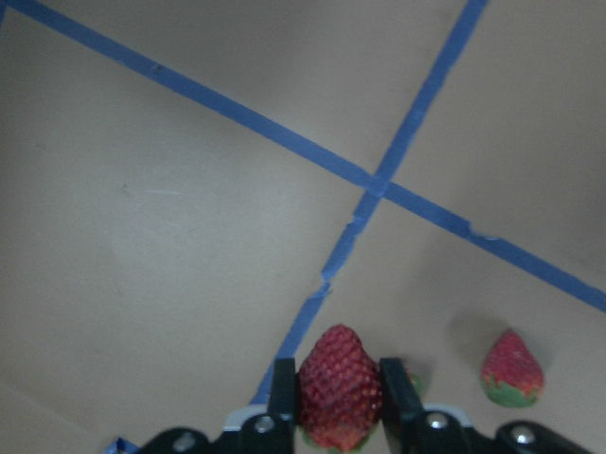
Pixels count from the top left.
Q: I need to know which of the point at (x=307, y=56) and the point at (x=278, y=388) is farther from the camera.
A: point at (x=307, y=56)
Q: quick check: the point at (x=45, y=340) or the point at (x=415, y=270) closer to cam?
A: point at (x=415, y=270)
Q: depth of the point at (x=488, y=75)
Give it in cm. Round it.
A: 22
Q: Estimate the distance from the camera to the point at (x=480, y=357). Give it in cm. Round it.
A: 25
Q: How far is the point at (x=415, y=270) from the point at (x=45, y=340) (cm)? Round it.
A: 24
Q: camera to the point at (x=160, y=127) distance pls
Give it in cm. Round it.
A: 25
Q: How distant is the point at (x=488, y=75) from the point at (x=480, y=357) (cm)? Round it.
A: 16
